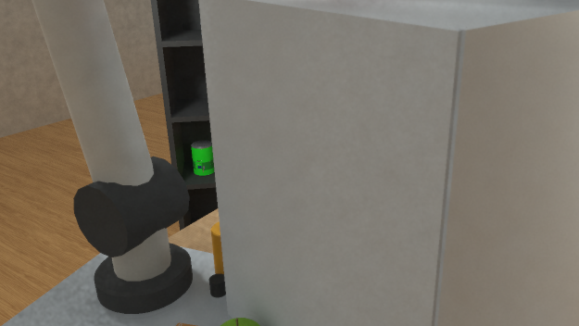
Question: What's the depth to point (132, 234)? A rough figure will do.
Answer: It's roughly 646 millimetres from the lens.

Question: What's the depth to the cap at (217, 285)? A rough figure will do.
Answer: It's roughly 713 millimetres from the lens.

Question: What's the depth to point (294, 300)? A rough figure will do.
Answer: It's roughly 533 millimetres from the lens.

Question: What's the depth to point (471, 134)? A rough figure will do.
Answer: It's roughly 324 millimetres from the lens.

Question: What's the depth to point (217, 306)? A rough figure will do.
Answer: It's roughly 705 millimetres from the lens.

